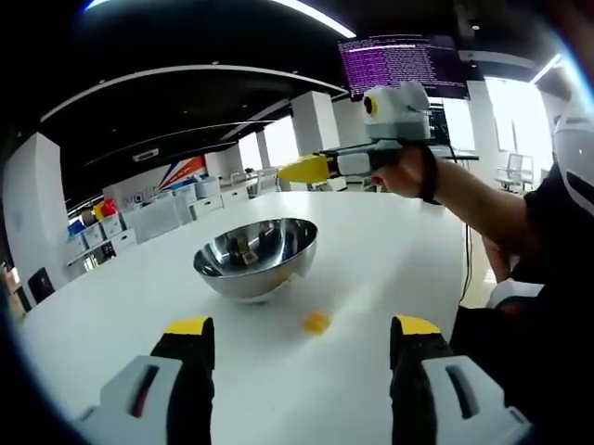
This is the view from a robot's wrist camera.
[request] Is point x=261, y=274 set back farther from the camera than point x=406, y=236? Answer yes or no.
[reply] No.
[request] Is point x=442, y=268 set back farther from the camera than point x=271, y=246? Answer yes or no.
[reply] No.
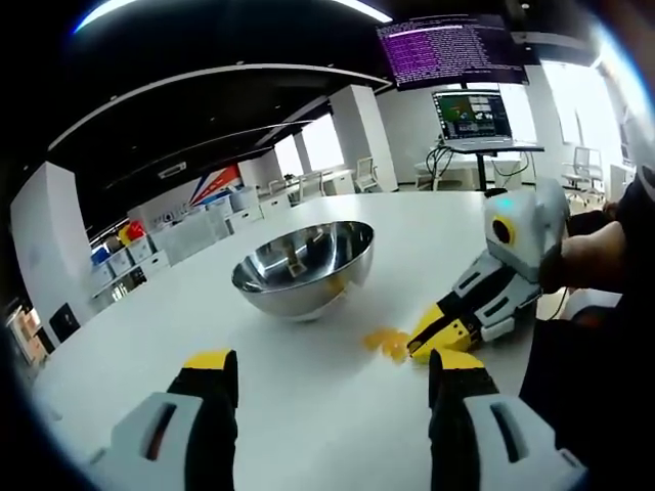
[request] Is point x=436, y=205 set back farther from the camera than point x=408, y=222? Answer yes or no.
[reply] Yes.
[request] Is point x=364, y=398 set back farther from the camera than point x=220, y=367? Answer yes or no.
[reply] Yes.
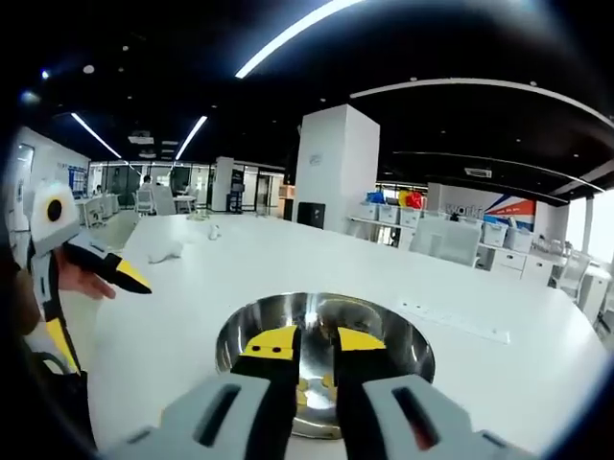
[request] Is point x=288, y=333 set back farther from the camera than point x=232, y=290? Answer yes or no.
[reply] No.
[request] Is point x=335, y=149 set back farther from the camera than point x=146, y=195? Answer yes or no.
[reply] No.
